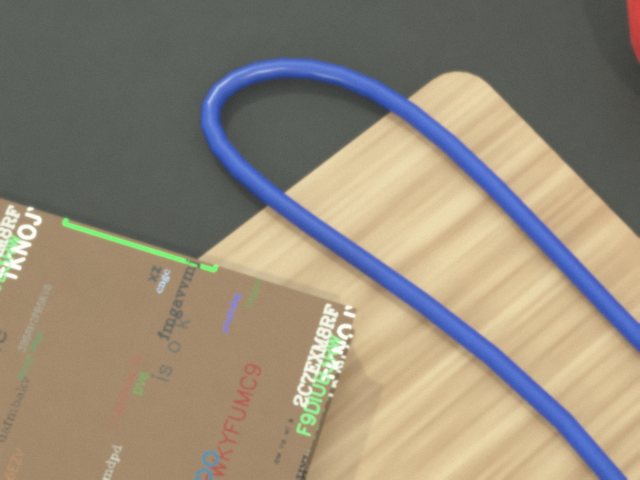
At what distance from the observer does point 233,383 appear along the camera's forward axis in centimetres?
35.5

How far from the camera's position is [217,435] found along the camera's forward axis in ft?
1.15

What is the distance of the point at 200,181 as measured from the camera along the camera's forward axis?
0.40 metres

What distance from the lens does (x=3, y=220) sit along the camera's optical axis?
14.58 inches

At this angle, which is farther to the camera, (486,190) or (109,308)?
(486,190)

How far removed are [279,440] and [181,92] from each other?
0.11 m

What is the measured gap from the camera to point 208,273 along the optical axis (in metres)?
0.36

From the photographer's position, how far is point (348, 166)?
0.40 metres

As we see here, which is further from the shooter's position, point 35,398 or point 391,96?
point 391,96

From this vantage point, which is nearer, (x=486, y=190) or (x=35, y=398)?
(x=35, y=398)

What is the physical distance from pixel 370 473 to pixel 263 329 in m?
0.05

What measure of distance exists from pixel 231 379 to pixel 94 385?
0.03 m

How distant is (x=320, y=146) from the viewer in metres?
0.40

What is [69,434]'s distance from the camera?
0.35m

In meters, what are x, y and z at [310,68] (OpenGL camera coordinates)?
(-0.003, 0.048, -0.402)

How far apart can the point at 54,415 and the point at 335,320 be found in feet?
0.24

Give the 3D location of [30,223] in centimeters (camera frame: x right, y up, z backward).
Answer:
(-7.5, 0.4, -37.0)

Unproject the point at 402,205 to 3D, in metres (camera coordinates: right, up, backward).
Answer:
(0.023, 0.009, -0.393)

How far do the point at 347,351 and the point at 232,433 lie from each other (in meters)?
0.04

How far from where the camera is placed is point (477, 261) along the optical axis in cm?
38.7

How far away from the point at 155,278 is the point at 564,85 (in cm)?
13.1
